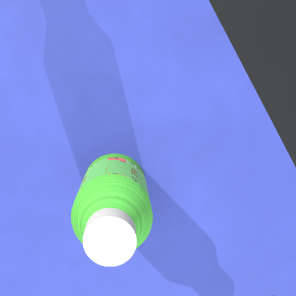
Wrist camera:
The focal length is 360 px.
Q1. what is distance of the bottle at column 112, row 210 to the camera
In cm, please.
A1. 20.4 centimeters

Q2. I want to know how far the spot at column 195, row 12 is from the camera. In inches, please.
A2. 11.3 inches

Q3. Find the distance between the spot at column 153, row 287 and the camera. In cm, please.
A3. 32.8 centimeters

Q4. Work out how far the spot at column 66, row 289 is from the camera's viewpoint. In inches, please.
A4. 12.7 inches

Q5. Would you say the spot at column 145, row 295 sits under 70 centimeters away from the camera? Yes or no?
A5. Yes

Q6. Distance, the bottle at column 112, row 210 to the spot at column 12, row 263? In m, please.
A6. 0.166 meters

